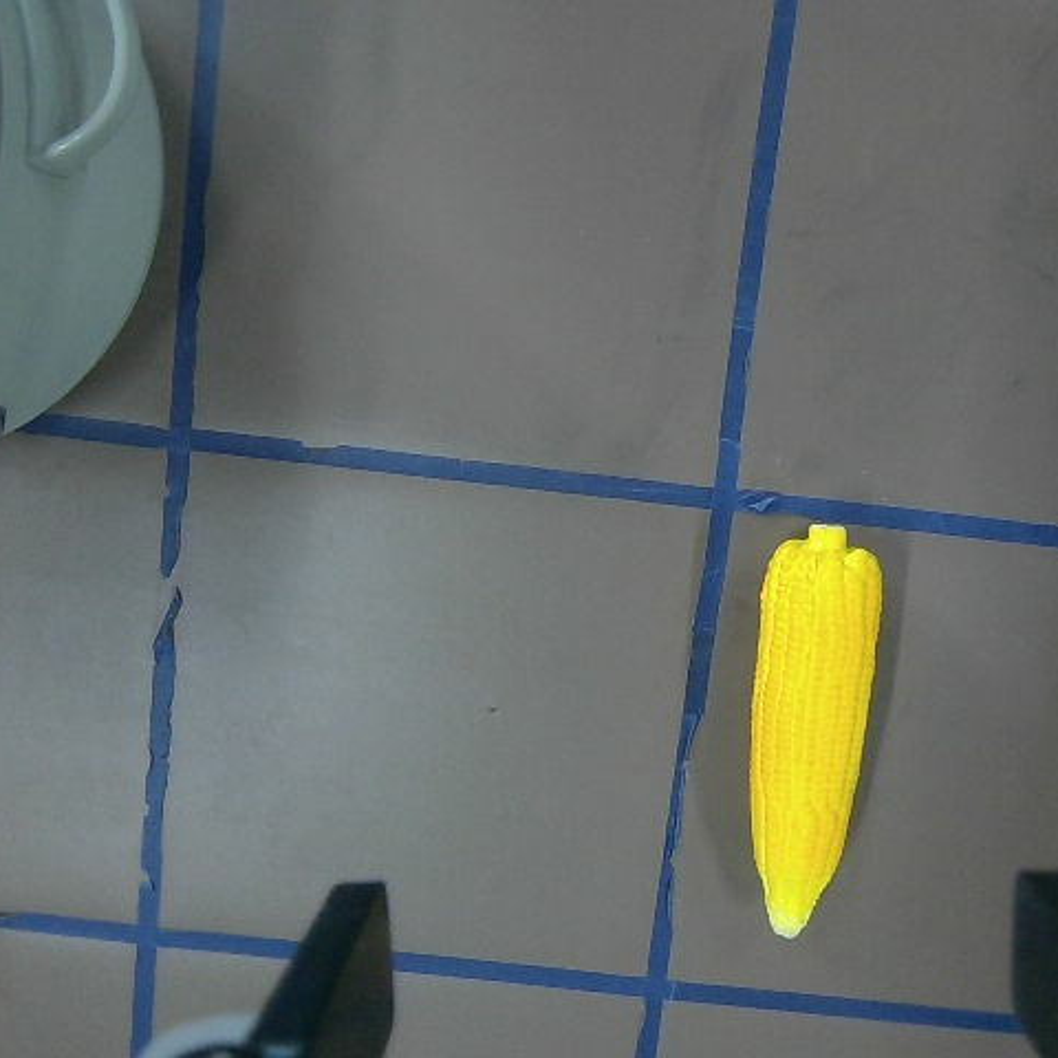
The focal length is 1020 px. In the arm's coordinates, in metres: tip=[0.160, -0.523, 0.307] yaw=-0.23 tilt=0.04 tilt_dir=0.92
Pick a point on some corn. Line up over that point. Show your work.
Corn: pixel (818, 633)
Spot straight below the gripper: (640, 616)
Error right in the picture ≈ 0.071 m
Error up in the picture ≈ -0.002 m
Picture right, in the arm's axes = (cos(yaw), sin(yaw)) = (cos(-0.23), sin(-0.23)) = (0.974, -0.228)
Picture up, in the arm's axes = (-sin(yaw), cos(yaw)) = (0.228, 0.974)
Move = error right · picture right + error up · picture up = 0.071 · (0.974, -0.228) + (-0.002) · (0.228, 0.974) = (0.069, -0.018) m
Target = tip + move = (0.160, -0.523) + (0.069, -0.018) = (0.229, -0.541) m
Length of the move = √(0.069² + (-0.018)²) = 0.071 m
Lined up before moving (within 0.02 m)? 0.071 ≥ 0.02, so no
